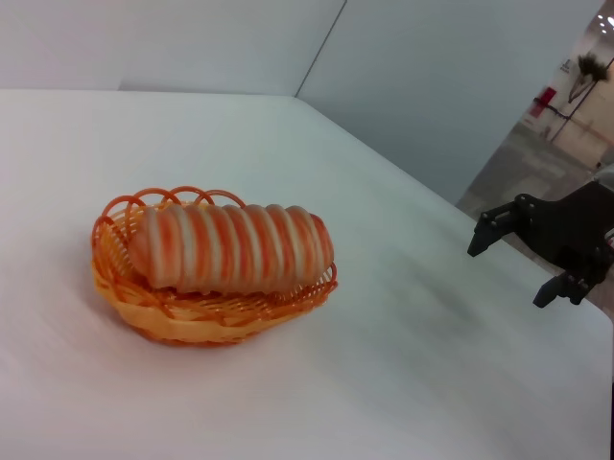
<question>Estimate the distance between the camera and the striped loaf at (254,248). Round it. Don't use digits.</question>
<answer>Thirty-seven centimetres.</answer>
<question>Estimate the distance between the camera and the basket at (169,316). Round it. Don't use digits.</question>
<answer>Thirty-two centimetres.</answer>
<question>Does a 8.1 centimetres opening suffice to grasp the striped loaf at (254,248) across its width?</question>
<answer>Yep.</answer>
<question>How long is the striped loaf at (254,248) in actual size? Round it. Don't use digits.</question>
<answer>Fourteen centimetres.</answer>
